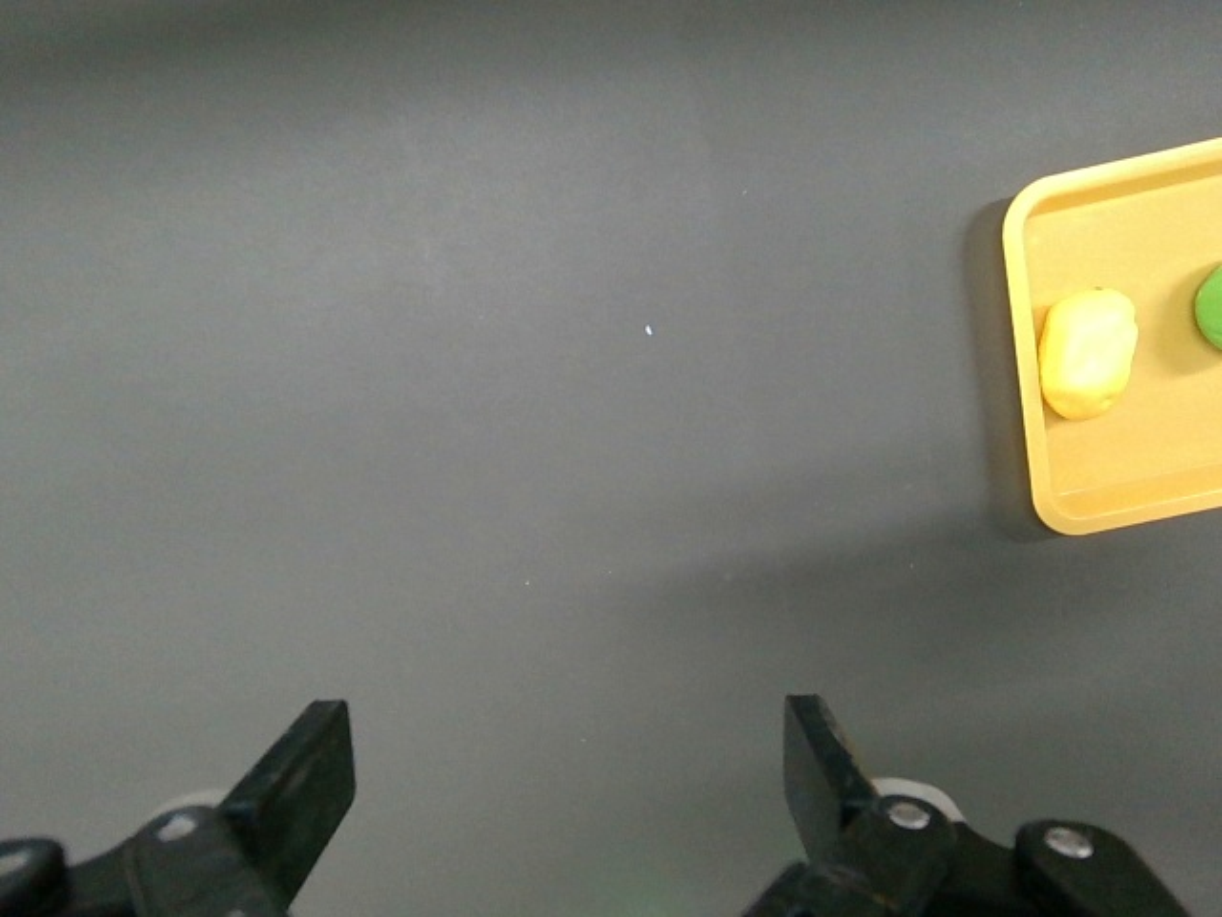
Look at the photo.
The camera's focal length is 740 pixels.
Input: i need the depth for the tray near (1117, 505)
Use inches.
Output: 21 in
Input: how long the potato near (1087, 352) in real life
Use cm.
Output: 9 cm
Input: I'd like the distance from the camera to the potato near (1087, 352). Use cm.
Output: 50 cm
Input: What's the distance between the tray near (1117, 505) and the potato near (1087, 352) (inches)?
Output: 5 in
